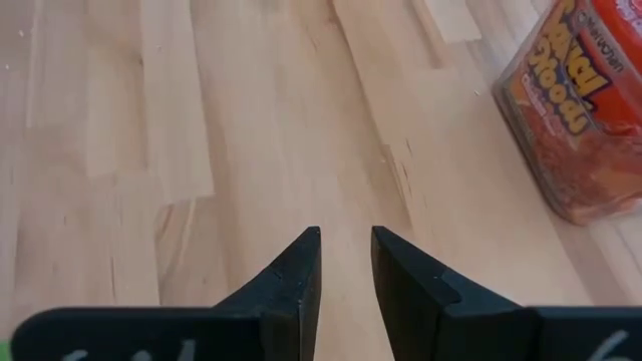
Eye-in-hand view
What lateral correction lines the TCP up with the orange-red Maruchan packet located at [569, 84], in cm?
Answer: 15.3 right
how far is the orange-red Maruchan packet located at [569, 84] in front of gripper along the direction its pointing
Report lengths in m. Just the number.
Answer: 0.124
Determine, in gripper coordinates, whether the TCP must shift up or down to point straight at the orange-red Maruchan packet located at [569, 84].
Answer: up
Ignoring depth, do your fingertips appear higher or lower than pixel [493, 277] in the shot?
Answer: higher
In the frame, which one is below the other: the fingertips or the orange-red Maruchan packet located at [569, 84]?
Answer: the fingertips
